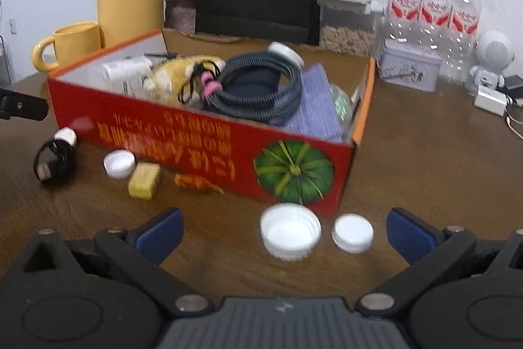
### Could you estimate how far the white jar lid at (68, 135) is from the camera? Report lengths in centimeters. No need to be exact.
28

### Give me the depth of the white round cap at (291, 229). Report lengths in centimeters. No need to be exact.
21

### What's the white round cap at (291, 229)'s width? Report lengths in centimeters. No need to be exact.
4

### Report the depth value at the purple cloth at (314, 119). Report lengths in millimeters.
278

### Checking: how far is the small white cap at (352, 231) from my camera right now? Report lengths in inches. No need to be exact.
9

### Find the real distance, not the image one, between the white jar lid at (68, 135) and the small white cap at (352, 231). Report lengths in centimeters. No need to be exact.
29

